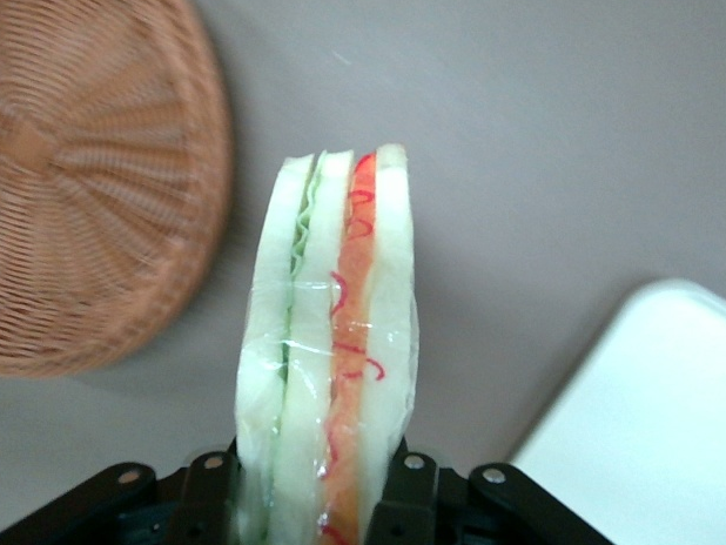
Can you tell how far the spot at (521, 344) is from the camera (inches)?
12.6 in
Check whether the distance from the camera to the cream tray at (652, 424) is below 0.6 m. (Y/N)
Y
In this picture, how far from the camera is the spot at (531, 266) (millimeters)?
307 mm
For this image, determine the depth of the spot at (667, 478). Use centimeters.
32.6 cm
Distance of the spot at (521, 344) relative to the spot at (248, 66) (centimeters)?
26.2 cm
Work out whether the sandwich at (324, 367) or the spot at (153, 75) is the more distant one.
the spot at (153, 75)
